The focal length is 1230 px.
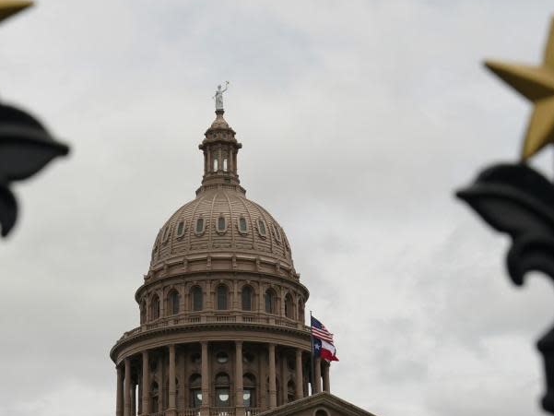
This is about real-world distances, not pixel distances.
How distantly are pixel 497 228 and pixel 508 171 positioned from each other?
254 millimetres

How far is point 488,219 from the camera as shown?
5.34m

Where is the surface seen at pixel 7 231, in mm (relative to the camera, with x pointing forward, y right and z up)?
(4709, -1037, -89)

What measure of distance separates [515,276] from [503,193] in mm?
360

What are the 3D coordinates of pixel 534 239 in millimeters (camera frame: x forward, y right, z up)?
(5329, 1106, -135)

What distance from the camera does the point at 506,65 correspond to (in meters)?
5.41

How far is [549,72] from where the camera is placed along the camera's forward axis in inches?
219

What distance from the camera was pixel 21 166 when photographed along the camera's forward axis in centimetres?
471

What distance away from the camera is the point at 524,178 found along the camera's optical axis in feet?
17.8

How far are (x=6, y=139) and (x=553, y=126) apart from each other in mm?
2385

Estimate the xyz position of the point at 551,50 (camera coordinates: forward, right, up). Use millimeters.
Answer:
(5616, 1245, 715)

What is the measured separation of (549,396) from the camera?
5.40 metres

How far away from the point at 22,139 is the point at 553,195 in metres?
2.37

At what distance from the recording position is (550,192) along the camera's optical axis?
5.51 meters

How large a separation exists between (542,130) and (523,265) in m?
0.61

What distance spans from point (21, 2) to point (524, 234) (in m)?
2.35

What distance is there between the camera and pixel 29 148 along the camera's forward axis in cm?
471

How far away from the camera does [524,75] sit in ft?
17.8
